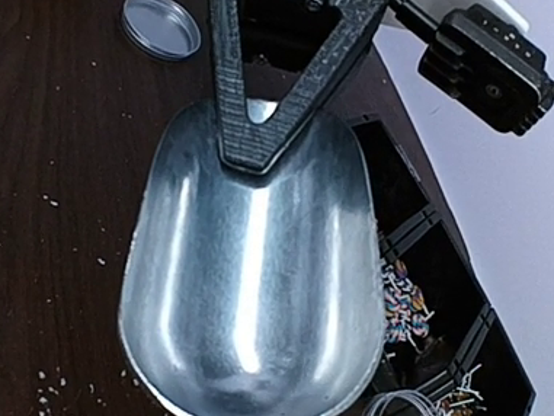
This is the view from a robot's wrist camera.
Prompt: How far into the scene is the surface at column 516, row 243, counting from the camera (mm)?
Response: 651 mm.

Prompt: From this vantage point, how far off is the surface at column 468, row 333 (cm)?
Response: 42.8 cm.

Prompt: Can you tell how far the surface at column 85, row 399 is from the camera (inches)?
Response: 10.3 in.

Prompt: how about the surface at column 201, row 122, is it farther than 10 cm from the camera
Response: Yes.

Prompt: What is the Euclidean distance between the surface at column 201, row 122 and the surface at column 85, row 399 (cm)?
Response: 20.3 cm.

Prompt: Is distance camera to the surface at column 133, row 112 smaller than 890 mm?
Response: Yes.

